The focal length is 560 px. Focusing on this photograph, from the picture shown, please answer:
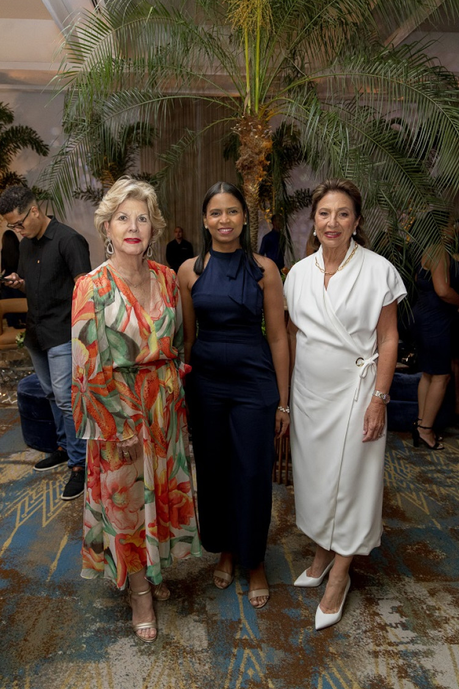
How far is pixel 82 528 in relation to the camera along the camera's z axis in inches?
124

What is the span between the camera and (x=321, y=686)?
206cm

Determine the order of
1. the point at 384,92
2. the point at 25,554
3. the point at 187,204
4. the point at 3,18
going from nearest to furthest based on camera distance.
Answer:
1. the point at 25,554
2. the point at 384,92
3. the point at 3,18
4. the point at 187,204

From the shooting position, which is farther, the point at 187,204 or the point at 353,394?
the point at 187,204

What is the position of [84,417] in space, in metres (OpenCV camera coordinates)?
(-0.54, 0.27, 2.09)

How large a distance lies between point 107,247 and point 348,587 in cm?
179

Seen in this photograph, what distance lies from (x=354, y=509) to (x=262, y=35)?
3.35 m

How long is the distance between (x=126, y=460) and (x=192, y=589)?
34.0 inches

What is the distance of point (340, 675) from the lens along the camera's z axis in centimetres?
211

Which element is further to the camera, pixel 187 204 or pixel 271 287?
pixel 187 204

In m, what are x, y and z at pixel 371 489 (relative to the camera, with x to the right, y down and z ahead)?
(0.59, 0.60, 2.33)

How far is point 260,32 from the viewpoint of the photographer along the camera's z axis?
3913mm

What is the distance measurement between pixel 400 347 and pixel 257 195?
1.92 meters

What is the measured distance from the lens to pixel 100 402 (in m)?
2.07

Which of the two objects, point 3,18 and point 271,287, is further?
point 3,18

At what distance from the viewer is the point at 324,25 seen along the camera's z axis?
3.97 metres

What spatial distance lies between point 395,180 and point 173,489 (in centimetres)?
269

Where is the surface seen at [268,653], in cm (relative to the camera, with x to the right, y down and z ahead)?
(15, 121, 221)

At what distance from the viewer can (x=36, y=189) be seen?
8.35 meters

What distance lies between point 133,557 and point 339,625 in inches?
36.1

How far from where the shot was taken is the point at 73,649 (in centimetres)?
224

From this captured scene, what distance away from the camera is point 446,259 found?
389cm

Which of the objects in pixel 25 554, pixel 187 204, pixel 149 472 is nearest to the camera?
pixel 149 472
